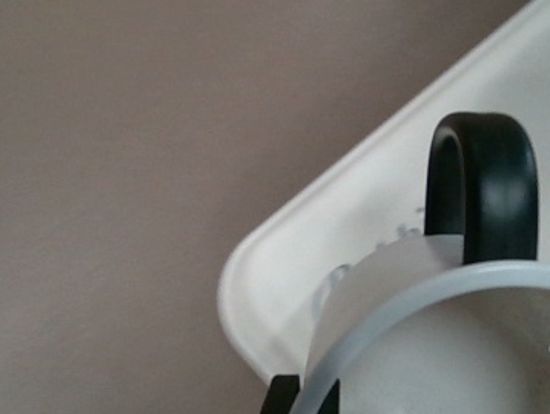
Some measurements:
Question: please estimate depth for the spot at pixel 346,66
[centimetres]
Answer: Estimated at 24.6 cm.

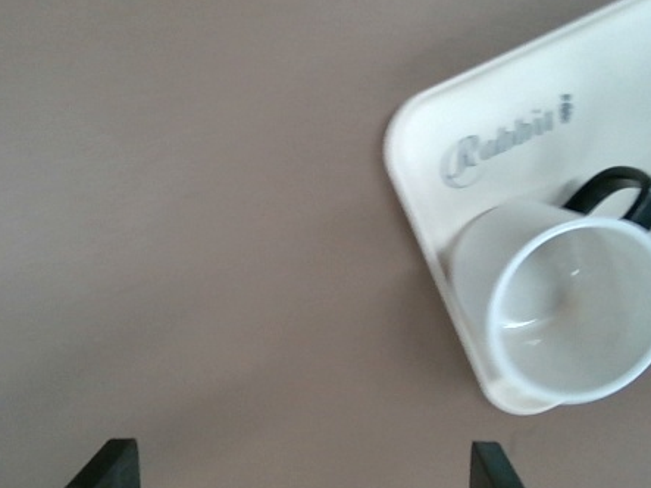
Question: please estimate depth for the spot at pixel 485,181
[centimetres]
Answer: Estimated at 34.1 cm.

